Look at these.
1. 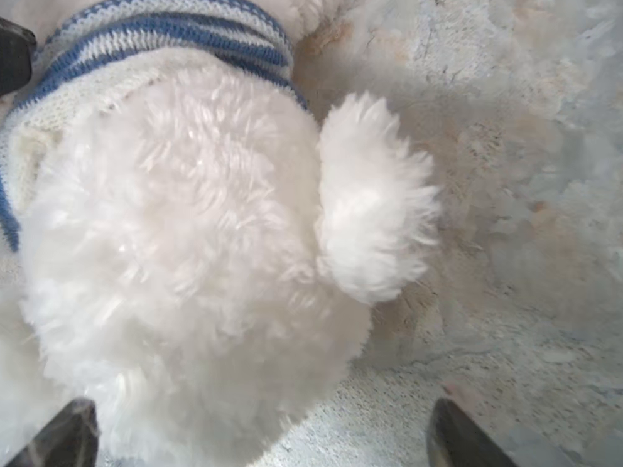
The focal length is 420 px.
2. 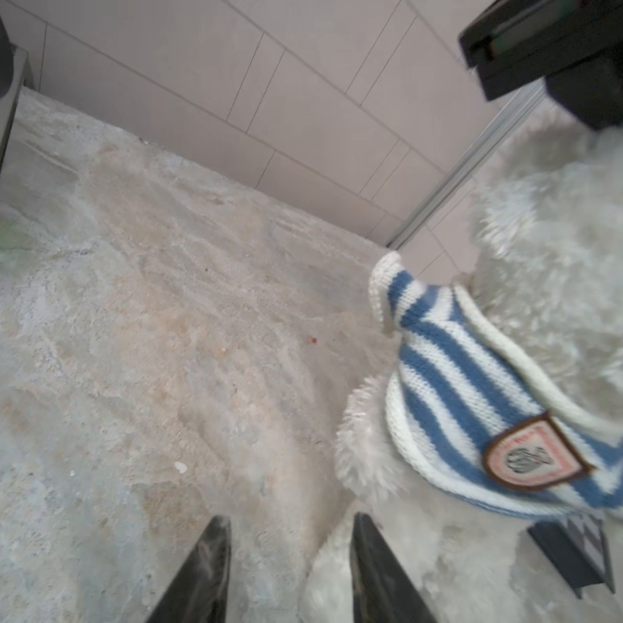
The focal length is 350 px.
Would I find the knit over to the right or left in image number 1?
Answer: left
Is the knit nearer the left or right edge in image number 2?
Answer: right
